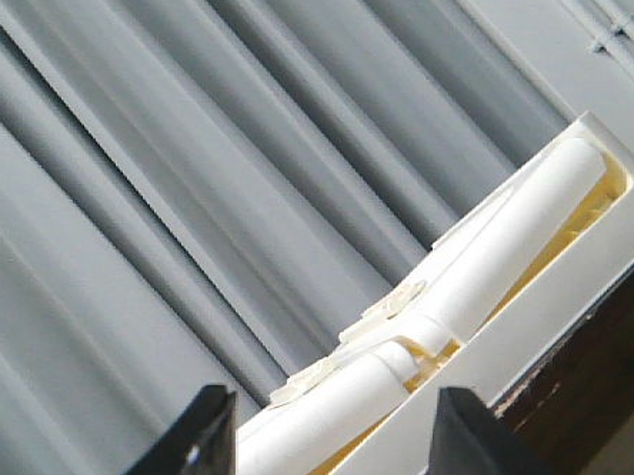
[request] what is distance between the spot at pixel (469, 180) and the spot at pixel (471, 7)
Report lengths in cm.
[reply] It's about 28.1 cm.
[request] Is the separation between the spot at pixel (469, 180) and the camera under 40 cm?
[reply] No
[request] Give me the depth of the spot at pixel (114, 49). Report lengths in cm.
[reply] 91.3 cm.
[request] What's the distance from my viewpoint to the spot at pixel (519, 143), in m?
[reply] It's about 1.045 m away.
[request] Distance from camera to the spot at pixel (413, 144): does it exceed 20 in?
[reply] Yes
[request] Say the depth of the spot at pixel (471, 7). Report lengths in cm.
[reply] 107.6 cm or so.
